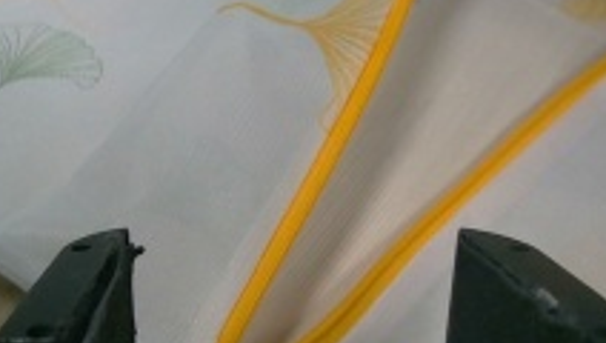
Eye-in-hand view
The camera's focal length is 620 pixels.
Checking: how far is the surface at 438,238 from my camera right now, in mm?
175 mm.
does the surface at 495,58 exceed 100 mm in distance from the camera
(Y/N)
Y.
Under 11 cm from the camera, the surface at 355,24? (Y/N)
N.
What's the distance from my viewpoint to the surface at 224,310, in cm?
15.9 cm.
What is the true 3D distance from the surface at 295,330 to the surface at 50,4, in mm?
157 mm.
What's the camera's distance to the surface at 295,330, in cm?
15.5 cm.
